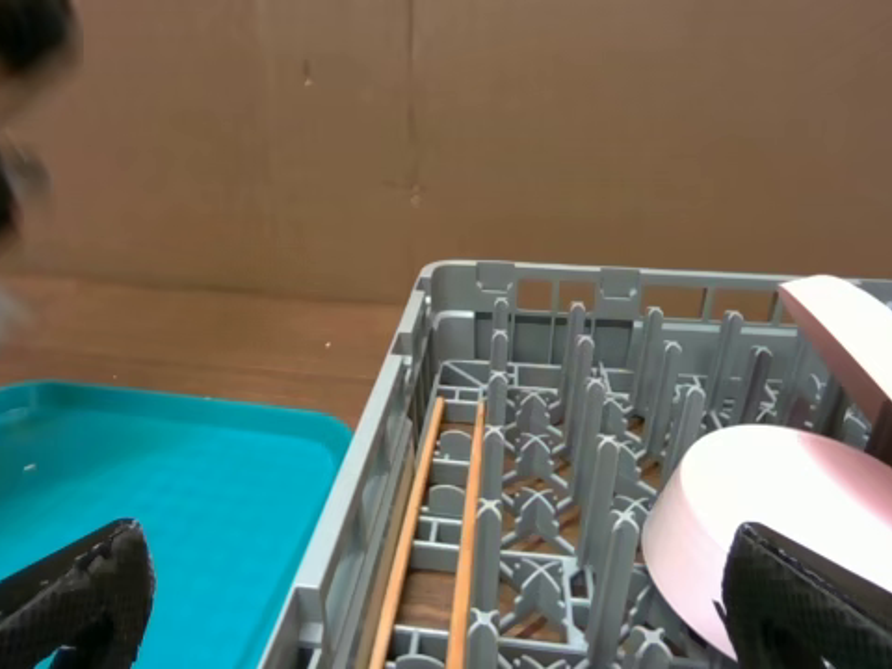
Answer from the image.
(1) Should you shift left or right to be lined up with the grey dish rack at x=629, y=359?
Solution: right
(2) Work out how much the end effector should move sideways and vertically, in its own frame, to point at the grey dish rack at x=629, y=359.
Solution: Move the gripper 151 mm right and 147 mm down.
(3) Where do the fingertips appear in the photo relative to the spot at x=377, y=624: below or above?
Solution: The fingertips appear above the spot at x=377, y=624 in the photo.
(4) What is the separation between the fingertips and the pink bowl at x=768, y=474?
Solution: The gap is 213 mm.
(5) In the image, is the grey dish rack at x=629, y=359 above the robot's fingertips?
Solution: Yes.
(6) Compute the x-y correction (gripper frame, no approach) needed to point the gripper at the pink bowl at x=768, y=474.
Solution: To line the gripper up with the pink bowl at x=768, y=474 in its own frame, it should move 140 mm right and 88 mm down.
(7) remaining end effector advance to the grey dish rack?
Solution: Roughly 355 mm.
